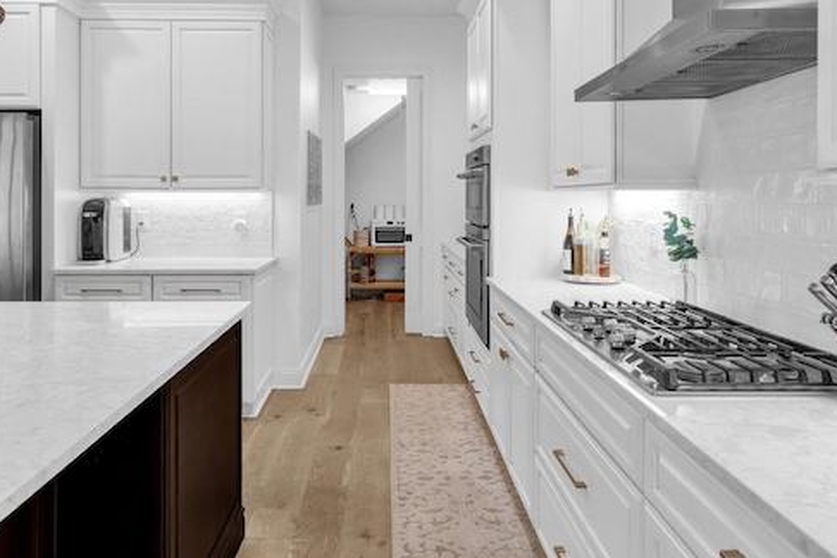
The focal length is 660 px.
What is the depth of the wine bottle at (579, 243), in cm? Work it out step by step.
Endpoints: (578, 210), (578, 275)
Real size ≈ 30.2 cm
Size in the image = 275 - 210 = 65 px
Depth = focal length · real size / size in the image = 660 · 30.2 / 65 = 306.6 cm
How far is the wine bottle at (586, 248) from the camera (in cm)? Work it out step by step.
Endpoints: (583, 212), (583, 275)
Real size ≈ 29.1 cm
Size in the image = 275 - 212 = 63 px
Depth = focal length · real size / size in the image = 660 · 29.1 / 63 = 304.9 cm
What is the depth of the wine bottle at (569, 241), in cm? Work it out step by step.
Endpoints: (569, 210), (569, 275)
Real size ≈ 30.8 cm
Size in the image = 275 - 210 = 65 px
Depth = focal length · real size / size in the image = 660 · 30.8 / 65 = 312.7 cm
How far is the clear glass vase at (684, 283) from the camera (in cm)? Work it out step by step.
Endpoints: (686, 259), (686, 303)
Real size ≈ 16.0 cm
Size in the image = 303 - 259 = 44 px
Depth = focal length · real size / size in the image = 660 · 16.0 / 44 = 240.0 cm
